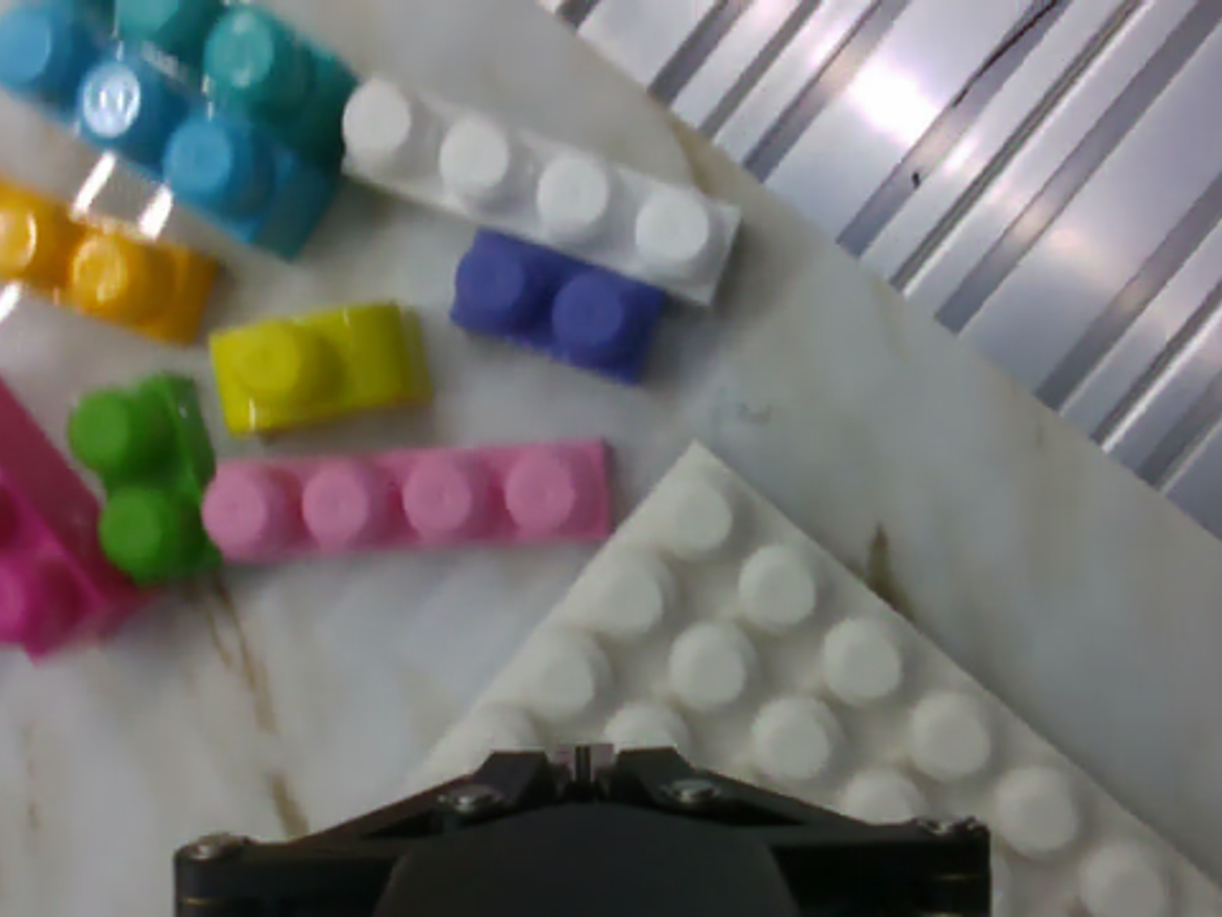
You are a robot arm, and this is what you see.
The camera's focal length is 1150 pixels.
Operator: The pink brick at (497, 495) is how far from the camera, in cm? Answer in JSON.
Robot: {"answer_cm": 36}
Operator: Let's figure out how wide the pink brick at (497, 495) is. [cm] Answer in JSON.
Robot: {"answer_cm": 3}
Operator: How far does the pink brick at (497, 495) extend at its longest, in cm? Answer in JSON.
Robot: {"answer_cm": 12}
